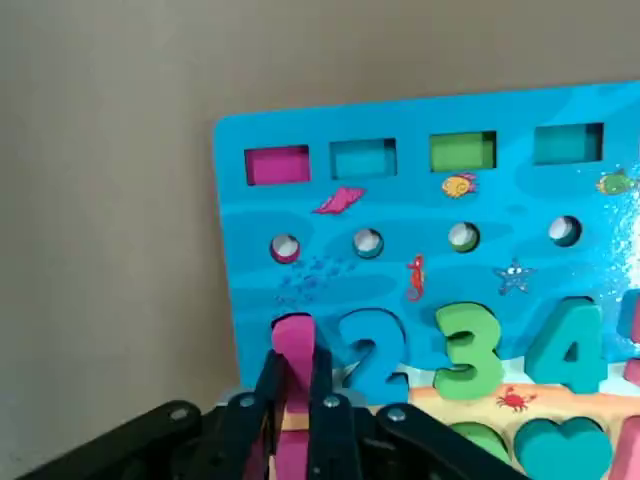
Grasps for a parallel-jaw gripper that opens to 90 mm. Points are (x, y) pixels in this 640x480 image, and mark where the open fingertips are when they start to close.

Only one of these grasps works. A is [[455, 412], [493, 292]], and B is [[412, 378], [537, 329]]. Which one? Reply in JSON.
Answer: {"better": "A", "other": "slips"}

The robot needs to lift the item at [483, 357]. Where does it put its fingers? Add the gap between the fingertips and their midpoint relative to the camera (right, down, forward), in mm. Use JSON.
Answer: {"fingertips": [[444, 416], [492, 284]], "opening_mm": 64, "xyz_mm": [63, 47, 168]}

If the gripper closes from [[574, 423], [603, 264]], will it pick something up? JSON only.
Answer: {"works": true}

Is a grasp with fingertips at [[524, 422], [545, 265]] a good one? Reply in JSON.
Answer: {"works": false, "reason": "slips"}

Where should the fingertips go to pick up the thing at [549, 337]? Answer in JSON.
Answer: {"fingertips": [[523, 403], [616, 285]]}

